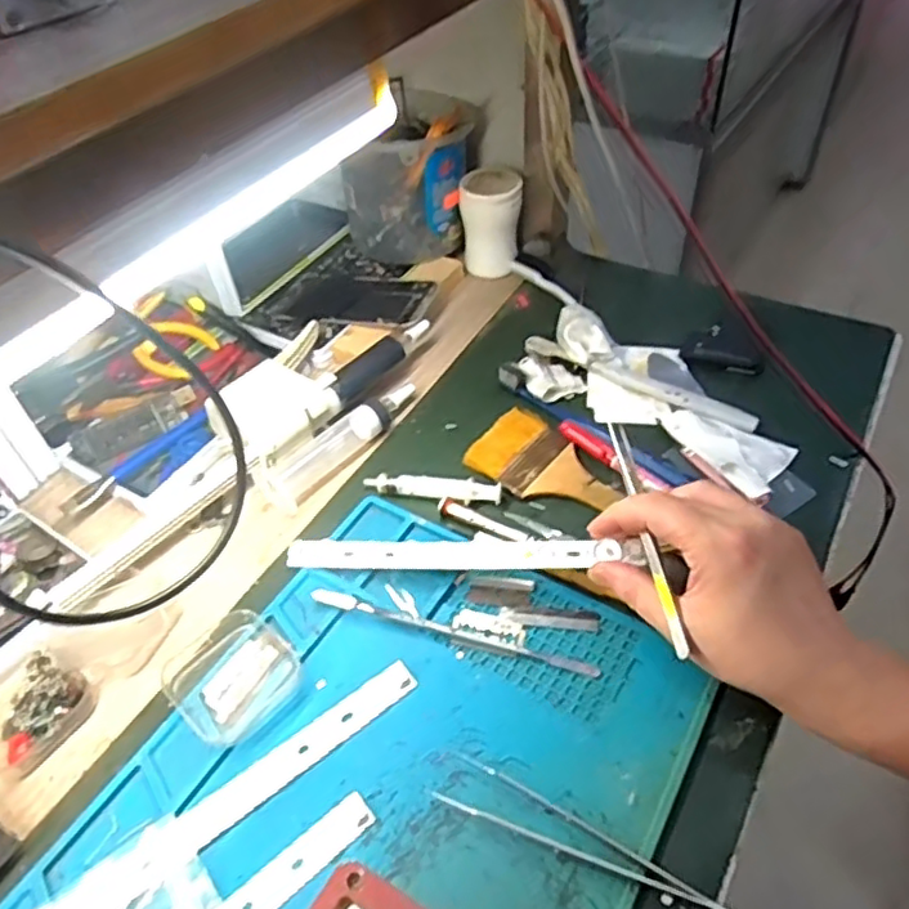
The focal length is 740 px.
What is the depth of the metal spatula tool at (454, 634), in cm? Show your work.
Opposite edges: (313, 594), (599, 676)
Physical size parallel to the image plane: about 17.3 cm
Apparent size = sqrt((599 - 313)^2 + (676 - 594)^2) = 298 px
Depth = focal length * physical size / apparent size = 740 * 17.3 / 298 = 43.0 cm
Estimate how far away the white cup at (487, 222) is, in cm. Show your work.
Opposite edges: (490, 166), (490, 279)
Physical size parallel to the image plane: about 10.2 cm
Apparent size = 279 - 166 = 113 px
Depth = focal length * physical size / apparent size = 740 * 10.2 / 113 = 66.8 cm
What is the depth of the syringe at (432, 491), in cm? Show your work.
Opposite edges: (363, 484), (502, 492)
Physical size parallel to the image plane: about 9.5 cm
Apparent size = sqrt((502 - 363)^2 + (492 - 484)^2) = 139 px
Depth = focal length * physical size / apparent size = 740 * 9.5 / 139 = 50.6 cm
